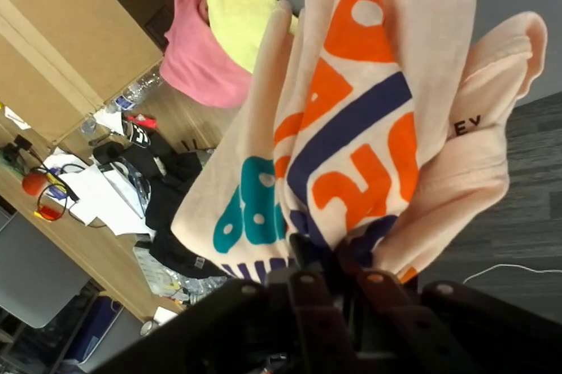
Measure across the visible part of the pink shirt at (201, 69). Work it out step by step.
Actual size ≈ 11.6 cm
Edges: (171, 26), (228, 107)
Size in the image = sqrt((228 - 171)^2 + (107 - 26)^2) = 99 px
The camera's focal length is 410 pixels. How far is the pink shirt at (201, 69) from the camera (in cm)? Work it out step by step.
Depth = focal length * actual size / size in the image = 410 * 11.6 / 99 = 48.0 cm
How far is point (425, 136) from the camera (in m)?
0.163
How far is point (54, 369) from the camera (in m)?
2.494
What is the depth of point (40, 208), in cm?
146.7
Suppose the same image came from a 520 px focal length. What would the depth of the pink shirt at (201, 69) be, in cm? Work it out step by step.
Depth = focal length * actual size / size in the image = 520 * 11.6 / 99 = 60.9 cm
